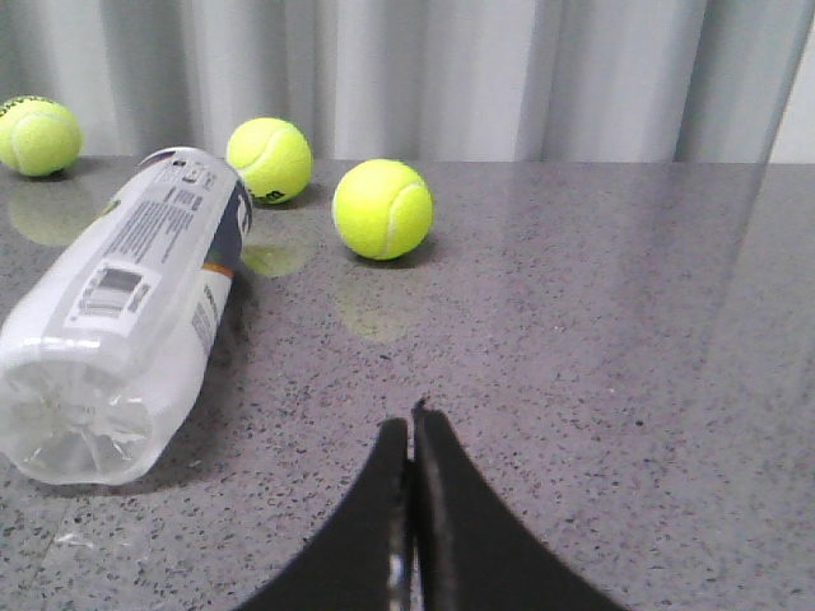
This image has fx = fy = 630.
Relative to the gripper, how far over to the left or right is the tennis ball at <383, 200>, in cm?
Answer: 1.8 centimetres left
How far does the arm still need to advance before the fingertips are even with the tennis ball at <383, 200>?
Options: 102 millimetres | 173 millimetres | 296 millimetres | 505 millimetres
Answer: 296 millimetres
